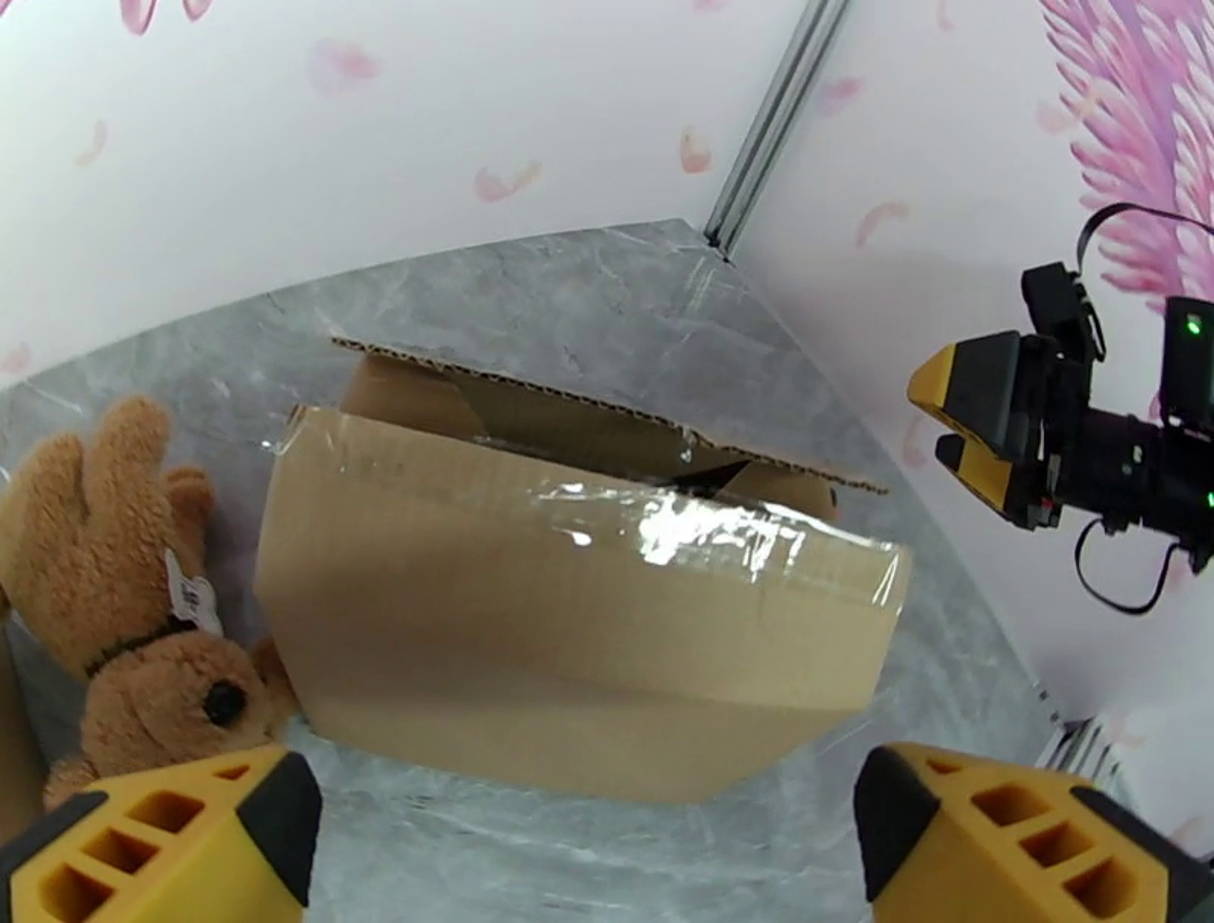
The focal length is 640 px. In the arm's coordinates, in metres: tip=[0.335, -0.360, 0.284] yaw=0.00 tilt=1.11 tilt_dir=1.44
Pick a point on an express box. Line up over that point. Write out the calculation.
Express box: pixel (578, 609)
Where the gripper would land: (469, 838)
Error right in the image ≈ 0.015 m
Error up in the image ≈ 0.068 m
Image right, in the arm's axes = (cos(yaw), sin(yaw)) = (cos(0.00), sin(0.00)) = (1.000, 0.000)
Image up, in the arm's axes = (-sin(yaw), cos(yaw)) = (0.000, 1.000)
Move = error right × image right + error up × image up = 0.015 × (1.000, 0.000) + 0.068 × (0.000, 1.000) = (0.015, 0.068) m
Target = tip + move = (0.335, -0.360) + (0.015, 0.068) = (0.350, -0.292) m
Distance to move = √(0.015² + 0.068²) = 0.070 m
Lined up to begin with (within 0.02 m)? 0.070 ≥ 0.02, so no
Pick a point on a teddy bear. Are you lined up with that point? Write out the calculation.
Teddy bear: pixel (128, 609)
Where the gripper would land: (469, 838)
Error right in the image ≈ -0.182 m
Error up in the image ≈ 0.070 m
Image right, in the arm's axes = (cos(yaw), sin(yaw)) = (cos(0.00), sin(0.00)) = (1.000, 0.000)
Image up, in the arm's axes = (-sin(yaw), cos(yaw)) = (0.000, 1.000)
Move = error right × image right + error up × image up = -0.182 × (1.000, 0.000) + 0.070 × (0.000, 1.000) = (-0.182, 0.070) m
Target = tip + move = (0.335, -0.360) + (-0.182, 0.070) = (0.153, -0.290) m
Distance to move = √((-0.182)² + 0.070²) = 0.195 m
Lined up (within 0.02 m)? 0.195 ≥ 0.02, so no
